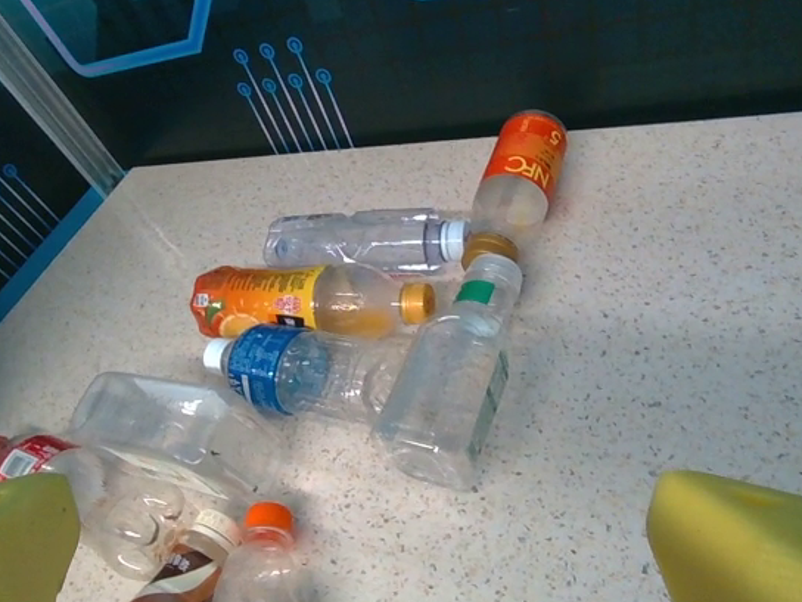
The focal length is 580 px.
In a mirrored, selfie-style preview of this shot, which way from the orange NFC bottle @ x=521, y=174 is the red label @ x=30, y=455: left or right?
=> Right
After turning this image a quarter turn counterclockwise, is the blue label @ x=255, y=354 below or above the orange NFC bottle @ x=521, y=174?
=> Below
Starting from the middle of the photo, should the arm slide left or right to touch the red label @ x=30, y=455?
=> Left
